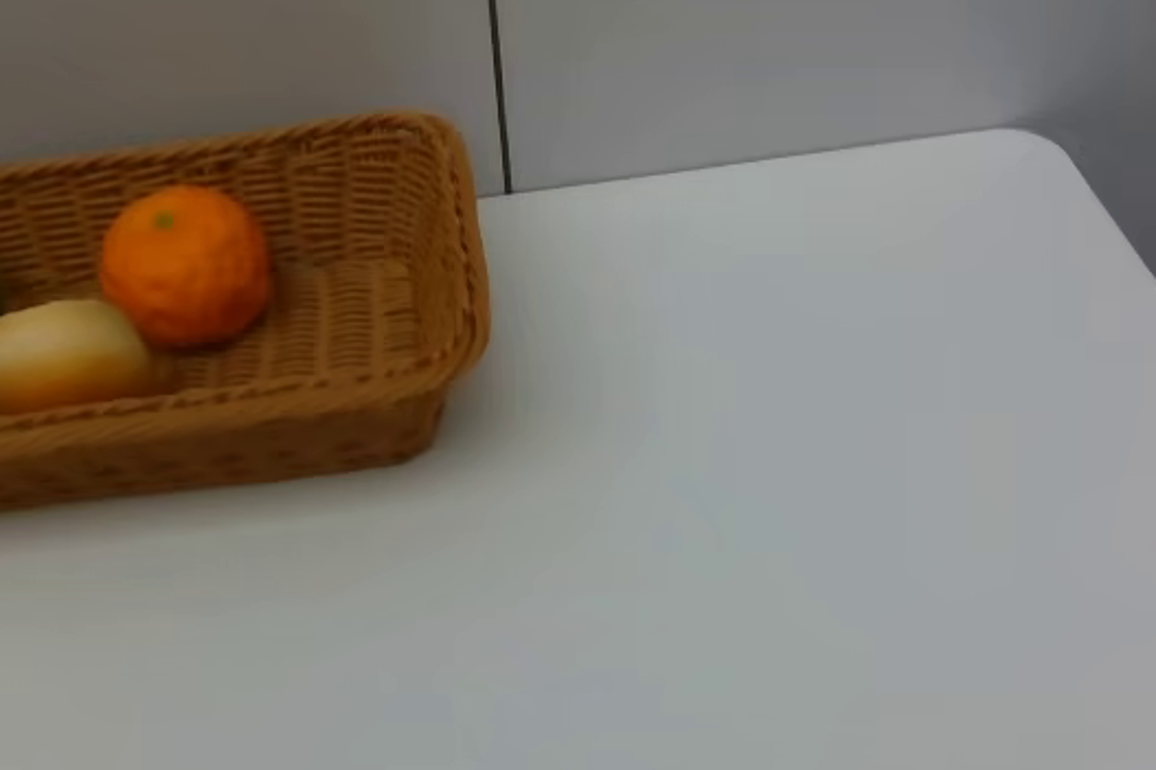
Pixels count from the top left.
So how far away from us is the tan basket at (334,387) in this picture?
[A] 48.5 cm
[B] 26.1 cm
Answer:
A
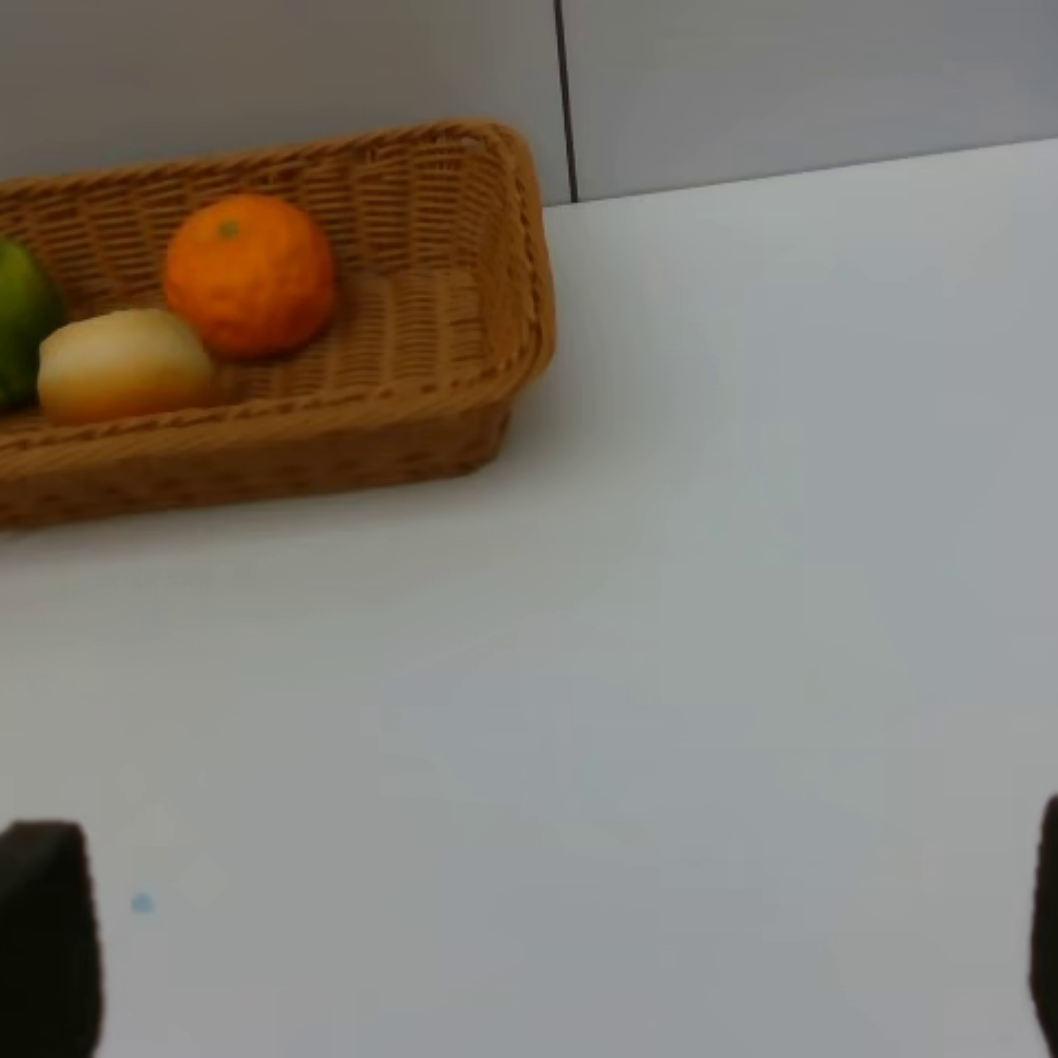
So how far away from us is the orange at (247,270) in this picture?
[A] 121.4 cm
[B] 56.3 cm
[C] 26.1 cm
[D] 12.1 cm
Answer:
B
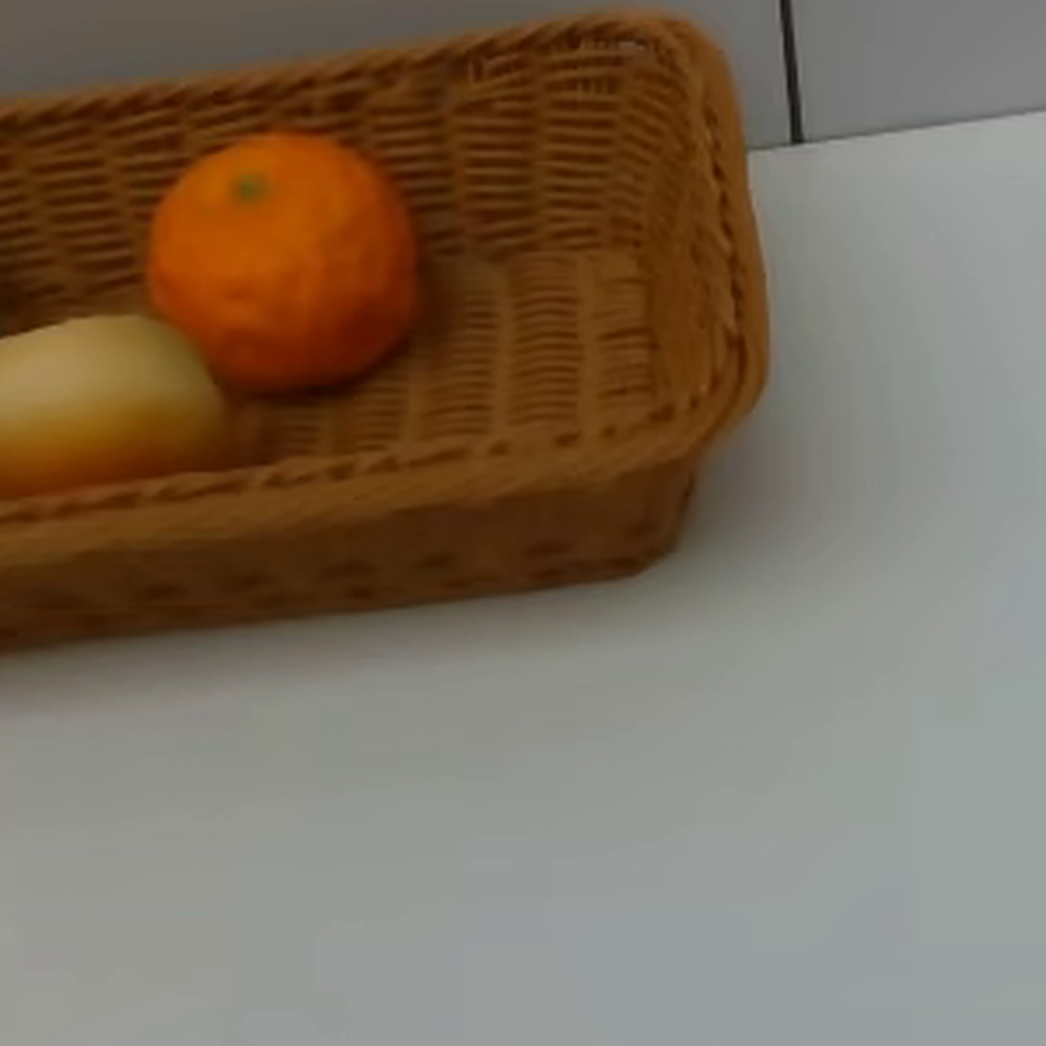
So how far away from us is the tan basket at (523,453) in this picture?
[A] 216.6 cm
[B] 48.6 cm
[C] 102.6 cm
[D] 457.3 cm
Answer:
B
